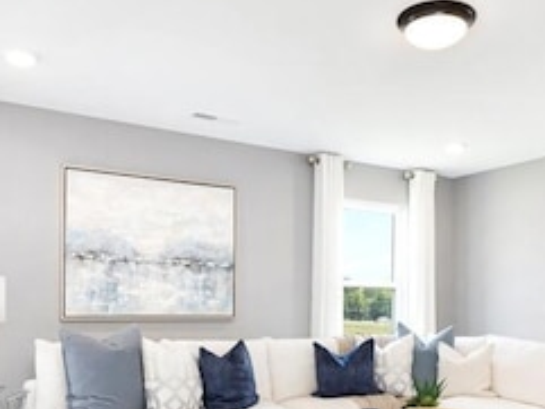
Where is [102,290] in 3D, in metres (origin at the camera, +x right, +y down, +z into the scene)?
(-1.25, 0.67, 4.51)

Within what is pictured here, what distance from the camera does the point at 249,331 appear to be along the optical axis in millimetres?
5036

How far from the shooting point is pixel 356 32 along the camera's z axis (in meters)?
3.18

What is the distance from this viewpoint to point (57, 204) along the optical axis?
4.46 metres

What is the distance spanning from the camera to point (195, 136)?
5058 mm

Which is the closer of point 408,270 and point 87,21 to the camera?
point 87,21

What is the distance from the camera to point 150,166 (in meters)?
4.82

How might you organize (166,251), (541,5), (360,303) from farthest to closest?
(360,303)
(166,251)
(541,5)

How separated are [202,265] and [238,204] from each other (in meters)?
0.62

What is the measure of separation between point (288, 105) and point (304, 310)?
1921mm

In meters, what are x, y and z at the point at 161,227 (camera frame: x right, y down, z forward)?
(-0.85, 0.21, 4.78)

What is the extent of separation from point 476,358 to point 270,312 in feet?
5.79

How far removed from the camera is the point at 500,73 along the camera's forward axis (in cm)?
362

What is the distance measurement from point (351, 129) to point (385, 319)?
207 cm

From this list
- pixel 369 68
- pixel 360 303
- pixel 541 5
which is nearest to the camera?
pixel 541 5

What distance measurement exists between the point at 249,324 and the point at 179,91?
79.4 inches

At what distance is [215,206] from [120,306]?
1112mm

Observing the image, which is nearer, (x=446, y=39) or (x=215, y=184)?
(x=446, y=39)

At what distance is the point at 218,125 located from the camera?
479 centimetres

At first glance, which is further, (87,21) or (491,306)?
(491,306)

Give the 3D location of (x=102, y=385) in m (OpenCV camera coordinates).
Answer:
(-1.01, 1.10, 3.53)

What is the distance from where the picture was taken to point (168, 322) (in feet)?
15.5

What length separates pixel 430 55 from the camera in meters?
3.43
